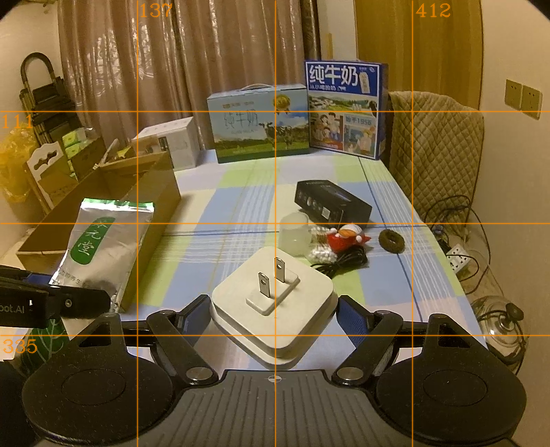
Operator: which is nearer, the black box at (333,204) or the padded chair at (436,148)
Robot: black box
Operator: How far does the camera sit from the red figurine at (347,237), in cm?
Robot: 36.1
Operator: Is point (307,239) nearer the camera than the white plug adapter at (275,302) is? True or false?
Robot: False.
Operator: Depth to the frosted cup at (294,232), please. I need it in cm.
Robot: 42.7
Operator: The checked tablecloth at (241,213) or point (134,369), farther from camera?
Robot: checked tablecloth at (241,213)
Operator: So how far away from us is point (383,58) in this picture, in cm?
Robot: 59.4
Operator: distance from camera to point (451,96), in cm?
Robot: 63.4
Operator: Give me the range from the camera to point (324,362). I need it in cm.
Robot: 27.0
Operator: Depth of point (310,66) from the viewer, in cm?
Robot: 59.9
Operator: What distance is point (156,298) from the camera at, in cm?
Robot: 36.4
